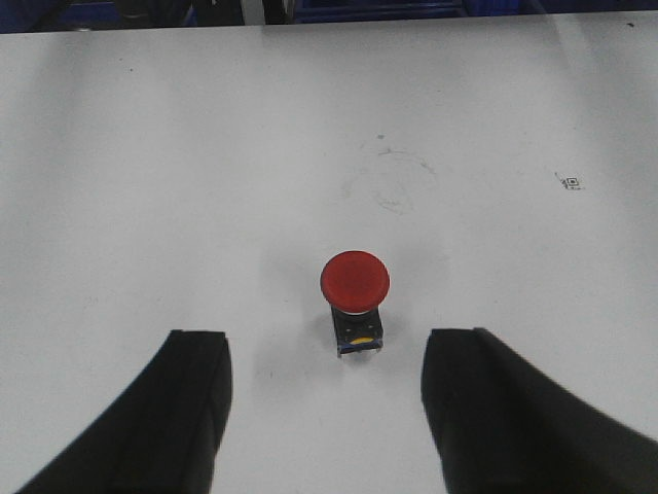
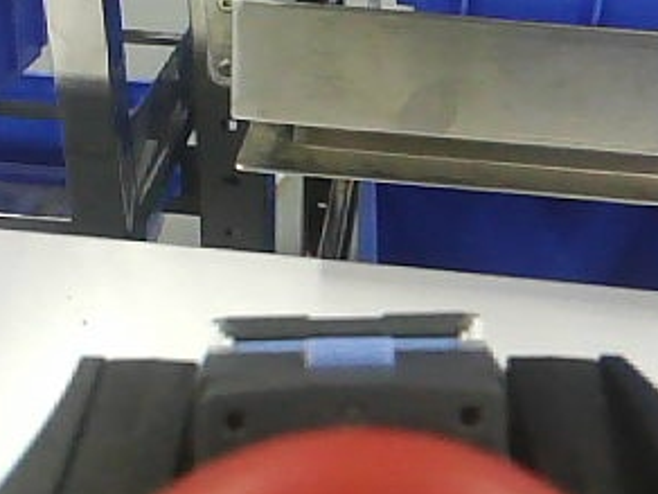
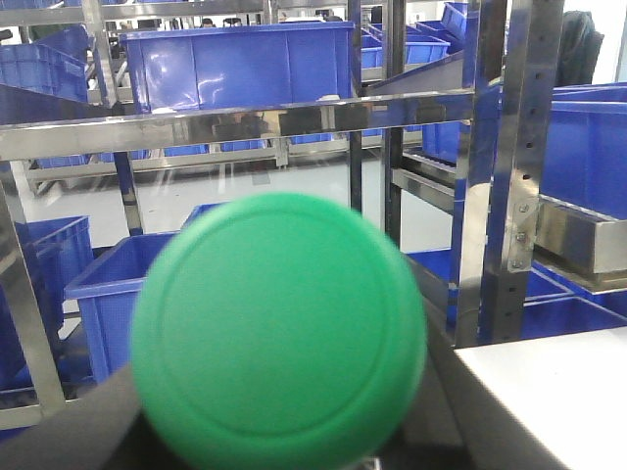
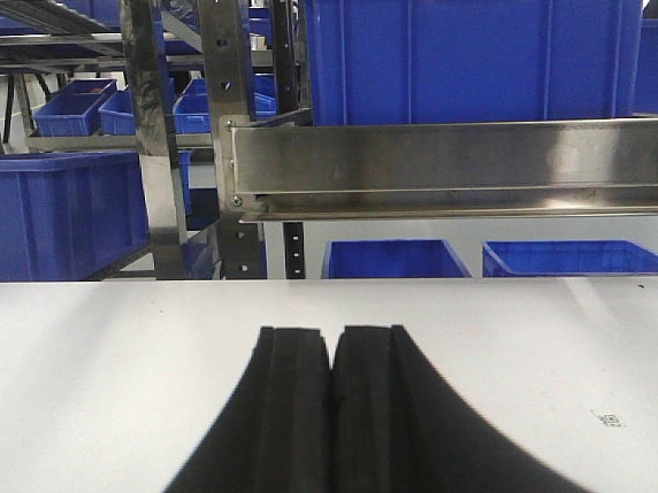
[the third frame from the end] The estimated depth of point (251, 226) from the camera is 82 centimeters.
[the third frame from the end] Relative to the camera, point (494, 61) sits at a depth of 56 centimeters.
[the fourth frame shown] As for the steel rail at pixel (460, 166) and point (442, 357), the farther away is the steel rail at pixel (460, 166).
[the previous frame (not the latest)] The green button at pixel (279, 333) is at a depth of 7 centimeters.
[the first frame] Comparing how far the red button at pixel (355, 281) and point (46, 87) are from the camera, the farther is point (46, 87).
